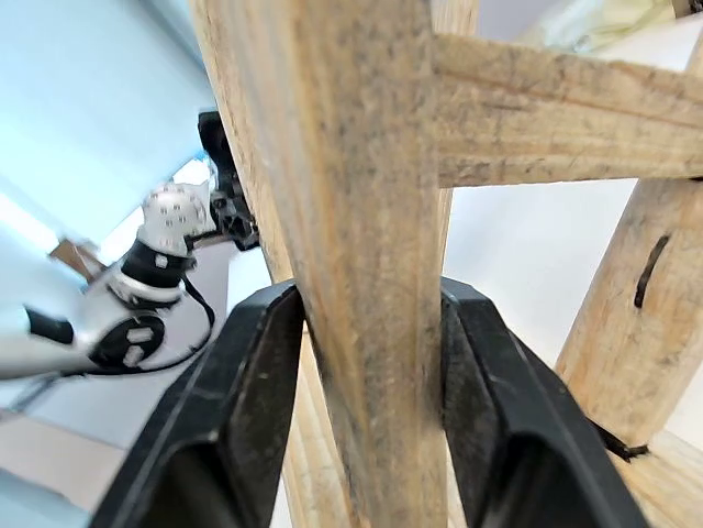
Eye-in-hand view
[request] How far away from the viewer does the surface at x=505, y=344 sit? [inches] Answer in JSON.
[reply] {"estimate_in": 2.4}
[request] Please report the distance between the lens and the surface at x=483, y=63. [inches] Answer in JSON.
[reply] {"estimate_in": 2.4}
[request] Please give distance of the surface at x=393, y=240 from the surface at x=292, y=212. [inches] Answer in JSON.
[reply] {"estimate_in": 0.8}
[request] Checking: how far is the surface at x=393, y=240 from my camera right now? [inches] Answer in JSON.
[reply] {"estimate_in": 2.4}
